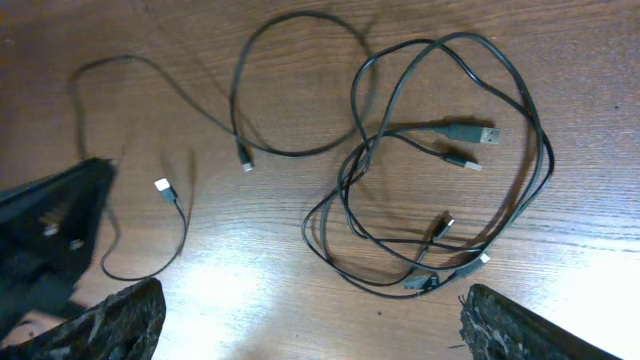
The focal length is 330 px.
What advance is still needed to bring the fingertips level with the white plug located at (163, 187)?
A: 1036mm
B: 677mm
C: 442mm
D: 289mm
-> D
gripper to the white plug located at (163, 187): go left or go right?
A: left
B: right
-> A
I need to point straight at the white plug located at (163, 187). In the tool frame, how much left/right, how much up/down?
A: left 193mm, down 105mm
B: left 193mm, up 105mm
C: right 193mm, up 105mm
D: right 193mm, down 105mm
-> A
